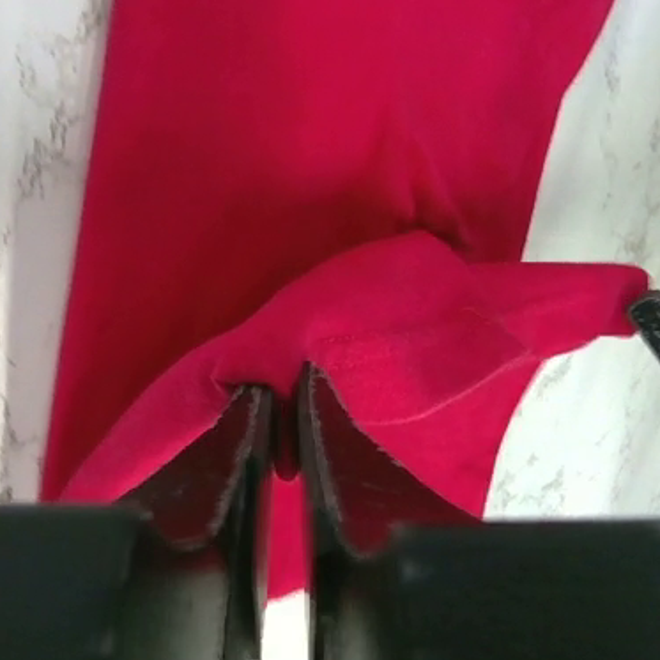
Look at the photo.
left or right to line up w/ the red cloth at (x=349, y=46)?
Right.
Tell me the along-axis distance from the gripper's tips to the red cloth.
112 millimetres.
